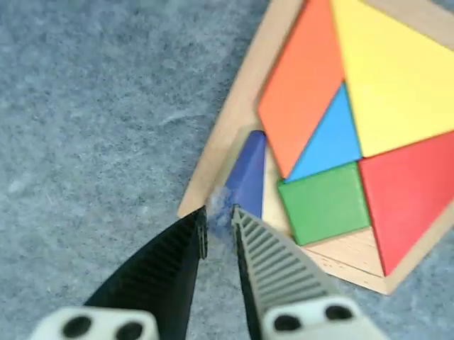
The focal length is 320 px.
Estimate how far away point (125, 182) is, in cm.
14.8
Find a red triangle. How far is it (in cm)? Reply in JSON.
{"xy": [408, 180], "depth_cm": 13.3}
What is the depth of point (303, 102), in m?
0.120
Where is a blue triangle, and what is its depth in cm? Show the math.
Location: (333, 145)
Edge pixels: (314, 132), (359, 158)
Apparent span = √((359 − 314)² + (158 − 132)²) = 52 px
Physical span ≈ 2.1 cm
Depth = focal length × physical span / apparent span = 320 × 2.1 / 52 = 12.9 cm
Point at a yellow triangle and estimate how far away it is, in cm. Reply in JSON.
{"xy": [399, 72], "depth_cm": 11.5}
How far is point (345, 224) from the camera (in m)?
0.141
